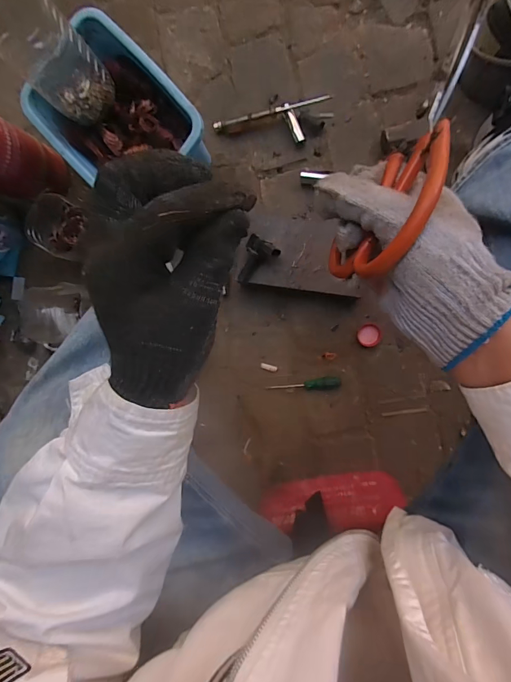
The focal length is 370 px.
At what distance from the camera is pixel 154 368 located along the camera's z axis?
0.21 m

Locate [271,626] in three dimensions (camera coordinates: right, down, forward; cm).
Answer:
(0.9, 16.6, 21.7)

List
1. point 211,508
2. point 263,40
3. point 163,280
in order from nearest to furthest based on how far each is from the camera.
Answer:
point 163,280 < point 211,508 < point 263,40

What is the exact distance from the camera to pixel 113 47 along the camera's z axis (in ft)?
1.87

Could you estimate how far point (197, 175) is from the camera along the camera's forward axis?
202 millimetres

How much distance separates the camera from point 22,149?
2.028 feet

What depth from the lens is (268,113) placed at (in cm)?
66.4

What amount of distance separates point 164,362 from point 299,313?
52.8 cm

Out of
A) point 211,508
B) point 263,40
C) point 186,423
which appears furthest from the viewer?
point 263,40

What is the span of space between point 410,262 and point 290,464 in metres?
0.62

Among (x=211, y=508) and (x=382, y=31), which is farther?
(x=382, y=31)

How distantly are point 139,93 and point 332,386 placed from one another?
596 mm

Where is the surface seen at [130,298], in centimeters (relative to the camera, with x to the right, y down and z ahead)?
(-6.3, -2.1, 18.7)

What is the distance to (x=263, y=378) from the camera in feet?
2.42

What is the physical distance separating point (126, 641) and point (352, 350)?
0.55m

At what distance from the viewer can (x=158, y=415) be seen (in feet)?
0.73

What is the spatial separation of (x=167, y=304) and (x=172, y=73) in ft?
2.27

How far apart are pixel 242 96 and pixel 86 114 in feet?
0.89

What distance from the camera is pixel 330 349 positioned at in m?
0.71

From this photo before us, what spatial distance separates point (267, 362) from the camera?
0.73 metres

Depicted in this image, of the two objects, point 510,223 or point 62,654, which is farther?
point 510,223

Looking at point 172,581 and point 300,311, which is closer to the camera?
point 172,581

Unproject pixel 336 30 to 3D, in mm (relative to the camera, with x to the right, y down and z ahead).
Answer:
(141, -539, 650)
